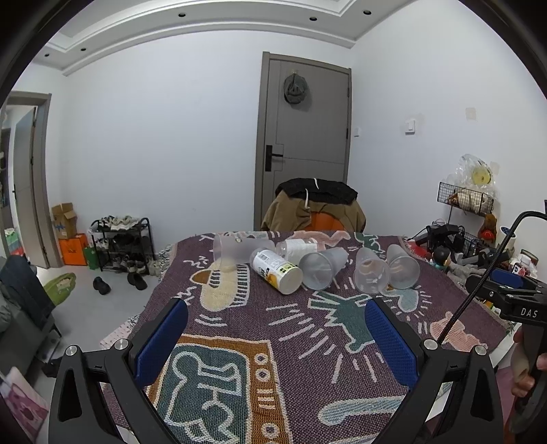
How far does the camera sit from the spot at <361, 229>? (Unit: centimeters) Somewhere near 125.3 centimeters.
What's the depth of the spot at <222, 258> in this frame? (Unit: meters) It's about 0.490 meters away.
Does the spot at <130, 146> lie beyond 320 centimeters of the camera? no
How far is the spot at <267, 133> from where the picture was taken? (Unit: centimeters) 169.2 centimeters.
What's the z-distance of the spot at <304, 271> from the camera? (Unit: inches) Depth: 18.4 inches.
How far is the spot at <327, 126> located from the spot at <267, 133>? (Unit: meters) Approximately 0.581 meters.
